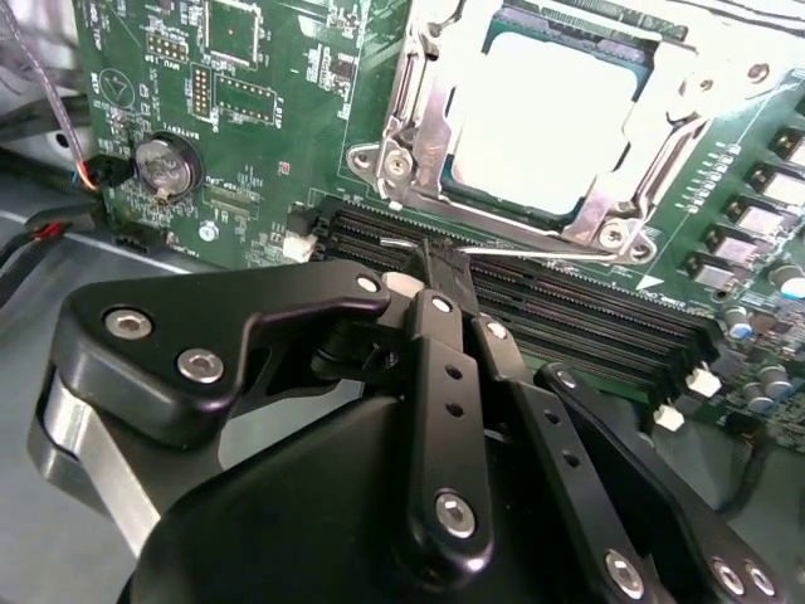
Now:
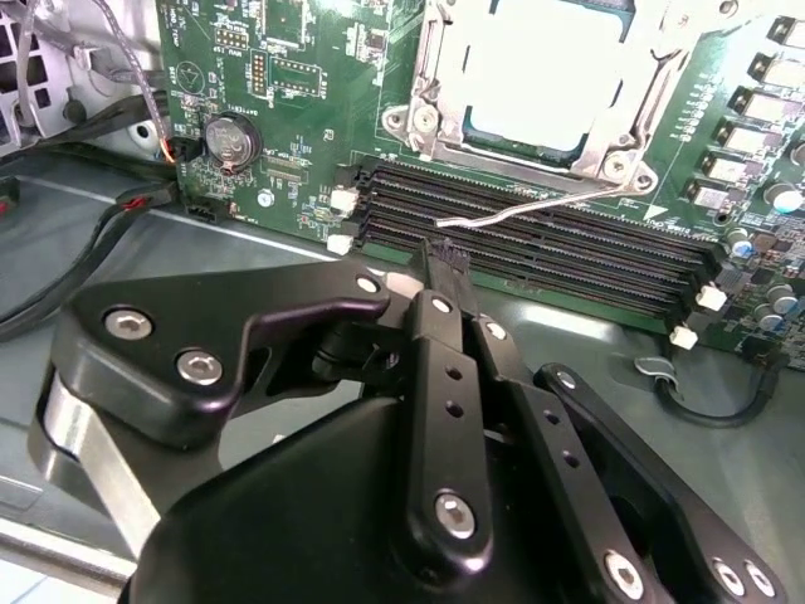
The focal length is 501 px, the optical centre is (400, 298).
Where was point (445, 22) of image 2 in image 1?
[428, 55]
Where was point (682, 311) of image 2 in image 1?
[669, 389]
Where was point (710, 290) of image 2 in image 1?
[703, 374]
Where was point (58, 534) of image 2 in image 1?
out of view
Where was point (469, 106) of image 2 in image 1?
[451, 155]
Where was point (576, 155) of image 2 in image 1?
[569, 219]
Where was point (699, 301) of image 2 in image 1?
[691, 384]
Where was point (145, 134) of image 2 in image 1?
[65, 143]
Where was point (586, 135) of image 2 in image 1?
[583, 199]
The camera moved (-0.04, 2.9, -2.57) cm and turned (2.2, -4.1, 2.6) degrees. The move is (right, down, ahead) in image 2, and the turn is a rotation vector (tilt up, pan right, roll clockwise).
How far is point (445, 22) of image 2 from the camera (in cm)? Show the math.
Same point in image 1: (428, 55)
Lens distortion: small
Corrected for the turn = (428, 55) rotated by (-2.2, 4.1, -2.6) degrees = (453, 75)
Shift in y = 75 - 22 = 53 px
Pixels from centre = 75 - 298 = -223 px
Depth = (focal length · move down - pixels from centre · move ahead) / shift = (501 · 2.9 - (-223) · (-2.57)) / 53 = (1452.9 - 573.11) / 53 = 879.79 / 53 = 16.6 cm
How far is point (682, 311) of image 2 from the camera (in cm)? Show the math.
Same point in image 1: (669, 389)
Lens distortion: small
Corrected for the turn = (669, 389) rotated by (-2.2, 4.1, -2.6) degrees = (724, 400)
Shift in y = 400 - 311 = 89 px
Pixels from centre = 400 - 298 = 102 px
Depth = (focal length · move down - pixels from centre · move ahead) / shift = (501 · 2.9 - 102 · (-2.57)) / 89 = (1452.9 - (-262.14)) / 89 = 1715.04 / 89 = 19.3 cm
